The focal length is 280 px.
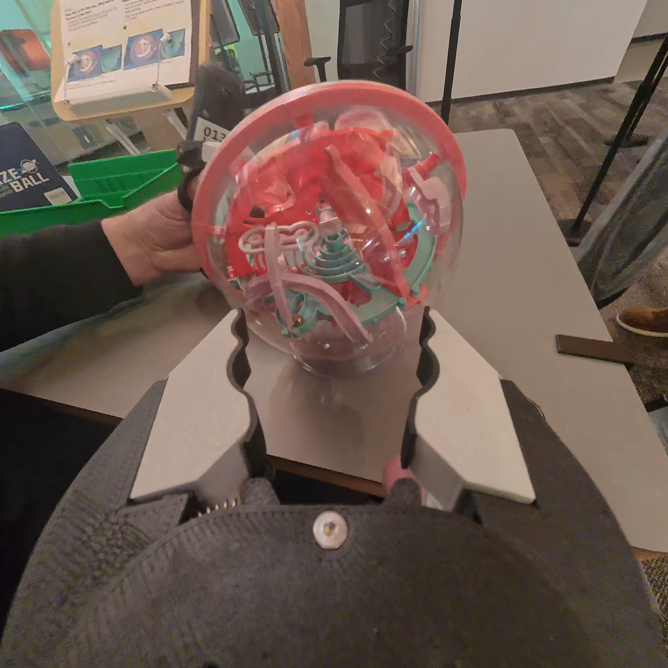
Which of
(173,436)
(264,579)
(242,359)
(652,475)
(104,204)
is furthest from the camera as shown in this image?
(104,204)

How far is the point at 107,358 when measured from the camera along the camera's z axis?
0.29m

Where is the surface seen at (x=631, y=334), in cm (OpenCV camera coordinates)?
(108.6, 0.4, 103.4)

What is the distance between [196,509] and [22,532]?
23.0 centimetres

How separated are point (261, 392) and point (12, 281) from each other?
257 mm

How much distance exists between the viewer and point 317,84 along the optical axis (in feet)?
0.39

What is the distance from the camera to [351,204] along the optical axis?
128 mm

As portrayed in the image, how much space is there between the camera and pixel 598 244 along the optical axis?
56.2 cm

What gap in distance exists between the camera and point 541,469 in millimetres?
63

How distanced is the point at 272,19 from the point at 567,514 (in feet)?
9.95

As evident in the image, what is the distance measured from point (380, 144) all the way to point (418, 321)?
16.2cm

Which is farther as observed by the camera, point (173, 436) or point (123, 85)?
point (123, 85)

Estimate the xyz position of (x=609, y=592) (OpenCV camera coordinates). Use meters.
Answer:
(0.045, 0.042, 0.046)

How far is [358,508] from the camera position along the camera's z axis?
2.06 inches

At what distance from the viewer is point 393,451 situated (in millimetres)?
188

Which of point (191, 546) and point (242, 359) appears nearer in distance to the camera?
point (191, 546)

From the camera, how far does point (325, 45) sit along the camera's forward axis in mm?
3144

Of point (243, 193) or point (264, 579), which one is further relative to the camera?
point (243, 193)

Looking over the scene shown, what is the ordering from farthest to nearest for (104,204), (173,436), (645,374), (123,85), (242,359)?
(645,374) → (123,85) → (104,204) → (242,359) → (173,436)

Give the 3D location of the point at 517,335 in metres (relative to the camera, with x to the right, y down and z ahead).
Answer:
(0.153, 0.002, 0.237)

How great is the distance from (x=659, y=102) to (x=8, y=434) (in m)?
4.64

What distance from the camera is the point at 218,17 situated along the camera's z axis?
1937mm

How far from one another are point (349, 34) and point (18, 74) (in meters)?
4.91
